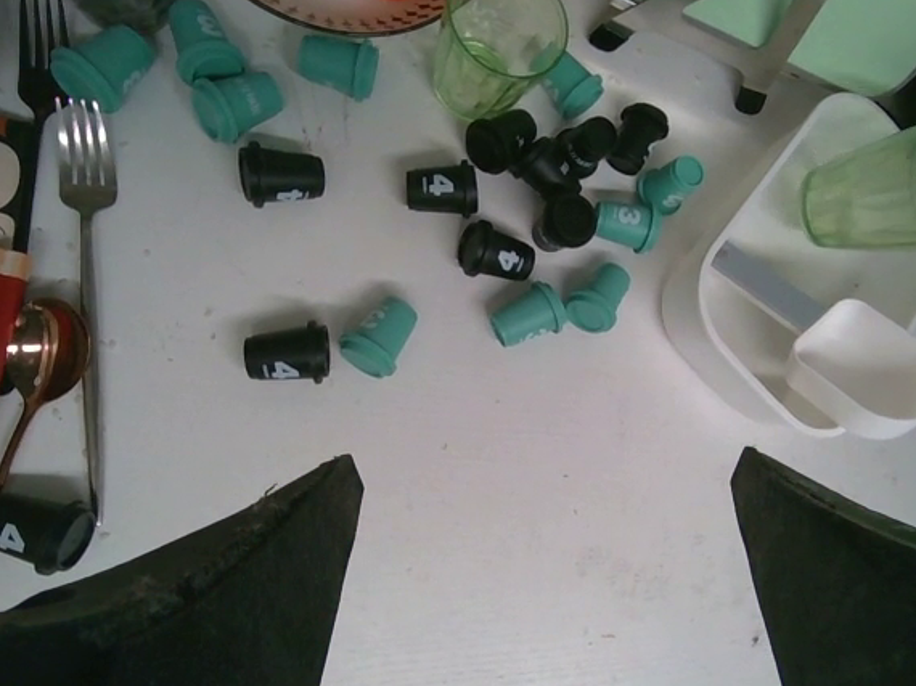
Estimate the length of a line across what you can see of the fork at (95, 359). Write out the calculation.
Real size ≈ 22.5 cm
Edges: (84, 100), (102, 518)
Size in pixels = sqrt((102 - 84)^2 + (518 - 100)^2) = 418 px
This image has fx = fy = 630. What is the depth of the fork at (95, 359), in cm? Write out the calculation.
Depth = focal length * real size / size in pixels = 630 * 22.5 / 418 = 33.9 cm
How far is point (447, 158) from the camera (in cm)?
41.5
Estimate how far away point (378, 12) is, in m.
0.391
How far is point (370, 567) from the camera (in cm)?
37.8
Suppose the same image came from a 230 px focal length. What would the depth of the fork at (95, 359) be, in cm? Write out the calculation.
Depth = focal length * real size / size in pixels = 230 * 22.5 / 418 = 12.4 cm
